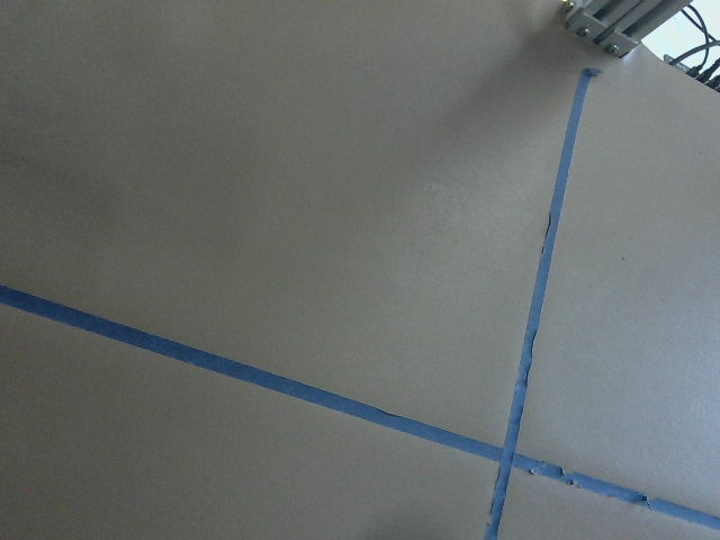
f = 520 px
The point at (366, 187) and the point at (7, 289): which is further from the camera?
the point at (366, 187)
Between the point at (366, 187) and the point at (269, 320), what's the distance?
around 12.0 cm
How far off is the point at (374, 124) from the point at (7, 289)?
around 26.5 cm
Checking: how far is the point at (298, 126) from my camera right now?
around 37.8 cm
What's the distance from my viewpoint to the point at (269, 320)?
around 34.6 cm
Please tell me the depth of the point at (52, 50) as seen from the camera.
around 33.6 cm
